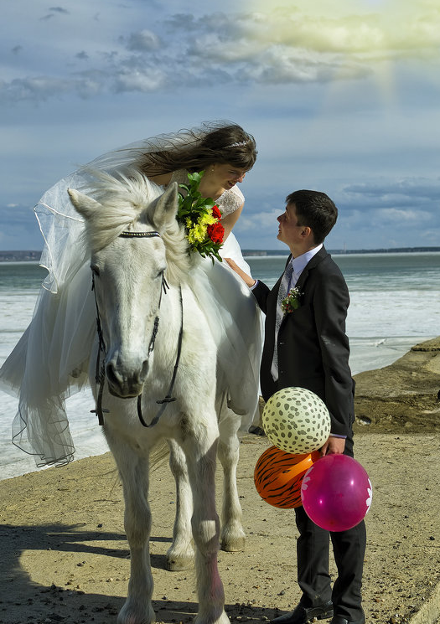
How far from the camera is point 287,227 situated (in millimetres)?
3700

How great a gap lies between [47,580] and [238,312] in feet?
6.73

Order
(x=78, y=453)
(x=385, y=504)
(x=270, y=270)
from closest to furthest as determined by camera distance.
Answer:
(x=385, y=504)
(x=78, y=453)
(x=270, y=270)

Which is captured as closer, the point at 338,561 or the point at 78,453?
the point at 338,561

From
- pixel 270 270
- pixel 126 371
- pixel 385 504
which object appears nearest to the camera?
pixel 126 371

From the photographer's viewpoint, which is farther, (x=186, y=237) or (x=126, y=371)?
(x=186, y=237)

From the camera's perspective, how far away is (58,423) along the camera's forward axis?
15.9 feet

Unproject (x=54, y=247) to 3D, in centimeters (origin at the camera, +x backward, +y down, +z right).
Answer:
(-459, -43, -110)

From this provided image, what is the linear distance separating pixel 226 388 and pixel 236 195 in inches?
63.0

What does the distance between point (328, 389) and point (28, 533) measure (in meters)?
2.86

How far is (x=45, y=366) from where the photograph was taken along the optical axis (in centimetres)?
450

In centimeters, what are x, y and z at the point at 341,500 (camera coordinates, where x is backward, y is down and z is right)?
(-319, 87, 56)

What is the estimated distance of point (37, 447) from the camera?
490 cm

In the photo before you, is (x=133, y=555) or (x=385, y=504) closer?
(x=133, y=555)

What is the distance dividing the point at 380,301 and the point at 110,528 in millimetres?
22277

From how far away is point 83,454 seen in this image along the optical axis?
23.2 feet

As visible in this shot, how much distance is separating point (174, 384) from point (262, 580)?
1.54 meters

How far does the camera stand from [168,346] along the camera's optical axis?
132 inches

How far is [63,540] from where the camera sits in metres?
4.99

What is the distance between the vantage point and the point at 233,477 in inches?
195

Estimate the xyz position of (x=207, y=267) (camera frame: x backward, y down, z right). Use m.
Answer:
(-4.18, -0.27, -0.08)

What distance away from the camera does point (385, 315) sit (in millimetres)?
20696

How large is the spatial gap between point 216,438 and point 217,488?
7.66 ft
